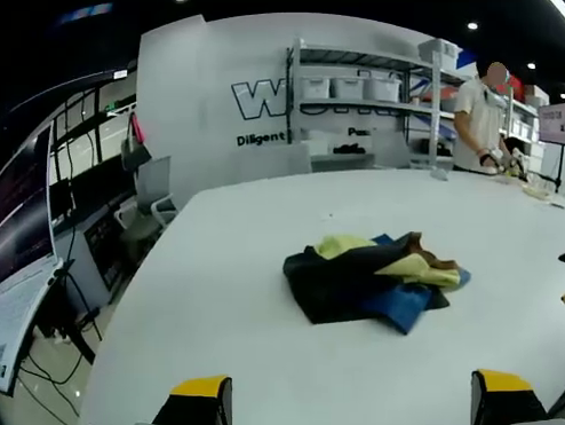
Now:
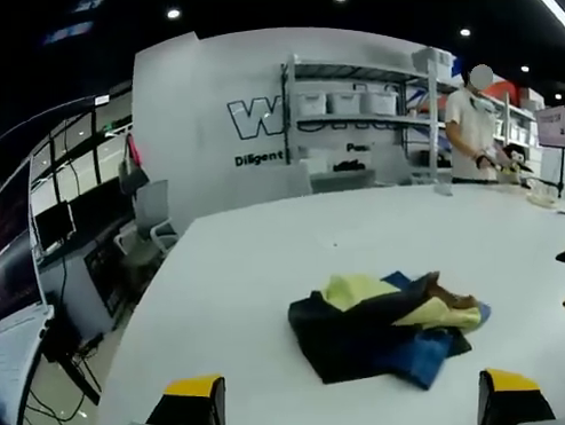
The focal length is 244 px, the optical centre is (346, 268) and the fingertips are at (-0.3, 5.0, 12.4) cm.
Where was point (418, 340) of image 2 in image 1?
[398, 291]
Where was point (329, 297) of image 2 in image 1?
[322, 251]
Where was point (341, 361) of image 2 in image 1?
[327, 303]
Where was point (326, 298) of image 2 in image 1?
[318, 252]
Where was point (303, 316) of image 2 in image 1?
[295, 265]
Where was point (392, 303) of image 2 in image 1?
[376, 255]
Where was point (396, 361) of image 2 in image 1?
[377, 306]
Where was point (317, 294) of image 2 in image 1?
[310, 249]
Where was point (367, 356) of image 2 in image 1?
[351, 301]
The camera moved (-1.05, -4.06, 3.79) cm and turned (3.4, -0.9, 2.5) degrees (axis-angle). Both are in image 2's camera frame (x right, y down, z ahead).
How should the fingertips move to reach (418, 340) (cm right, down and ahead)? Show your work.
Same point in image 1: (398, 291)
Lens distortion: too large to triangulate
Depth ≈ 27.2 cm
Right of the camera ≈ 8.5 cm
Down from the camera ≈ 8.6 cm
Offset = (right, down, depth) - fingertips = (8.5, 8.6, 27.2) - (-0.3, 5.0, 12.4) = (8.8, 3.6, 14.8) cm
Between the fingers? no
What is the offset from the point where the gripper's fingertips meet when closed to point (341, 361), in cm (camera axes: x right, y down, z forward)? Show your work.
Same point in image 1: (327, 303)
Lens distortion: too large to triangulate
Depth ≈ 26.3 cm
Right of the camera ≈ -0.6 cm
Down from the camera ≈ 10.6 cm
Offset = (right, down, depth) - fingertips = (-0.6, 10.6, 26.3) - (-0.3, 5.0, 12.4) = (-0.3, 5.6, 13.9) cm
Between the fingers? no
